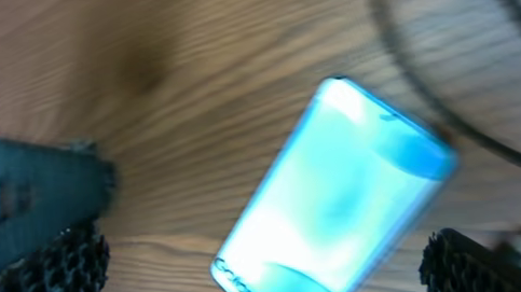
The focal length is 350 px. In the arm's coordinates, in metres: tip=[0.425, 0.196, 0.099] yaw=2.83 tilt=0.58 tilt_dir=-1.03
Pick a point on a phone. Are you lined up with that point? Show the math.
Phone: at (361, 167)
Where the gripper would land: (358, 174)
Gap right in the image ≈ 0.002 m
Gap up in the image ≈ 0.004 m
Image right, in the arm's axes = (cos(yaw), sin(yaw)) = (cos(2.83), sin(2.83)) = (-0.952, 0.307)
Image up, in the arm's axes = (-sin(yaw), cos(yaw)) = (-0.307, -0.952)
Move = gap right * image right + gap up * image up = 0.002 * (-0.952, 0.307) + 0.004 * (-0.307, -0.952) = (-0.003, -0.003) m
New position = tip + move = (0.425, 0.196) + (-0.003, -0.003) = (0.422, 0.193) m
Length of the move = sqrt((-0.003)^2 + (-0.003)^2) = 0.004 m
Lined up (within 0.02 m)? 0.004 < 0.02, so yes
